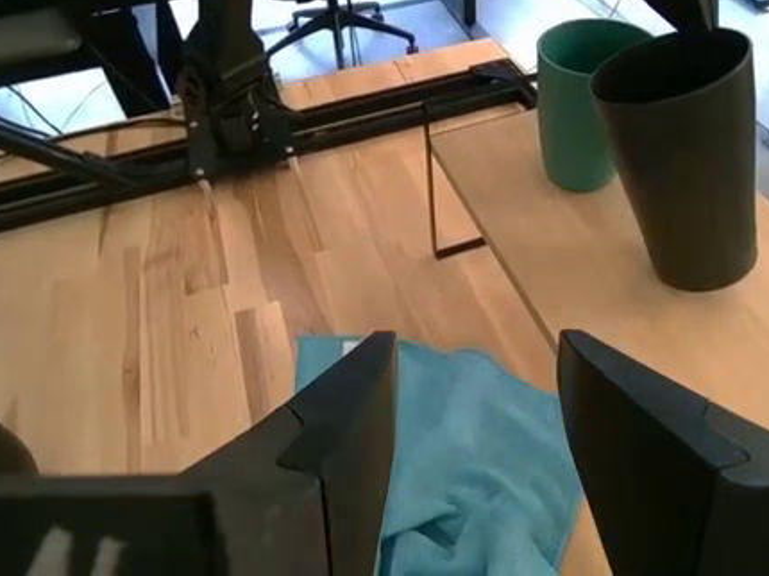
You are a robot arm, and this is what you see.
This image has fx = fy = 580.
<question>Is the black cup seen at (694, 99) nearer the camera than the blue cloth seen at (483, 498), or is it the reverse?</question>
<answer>black cup</answer>
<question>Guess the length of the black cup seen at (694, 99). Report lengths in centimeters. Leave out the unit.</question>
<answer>14.6</answer>
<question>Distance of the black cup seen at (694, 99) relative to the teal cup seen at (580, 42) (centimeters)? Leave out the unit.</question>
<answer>16.8</answer>
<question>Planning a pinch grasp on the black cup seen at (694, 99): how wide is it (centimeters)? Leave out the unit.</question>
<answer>6.6</answer>
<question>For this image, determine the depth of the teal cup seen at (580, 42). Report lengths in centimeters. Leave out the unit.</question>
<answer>41.2</answer>
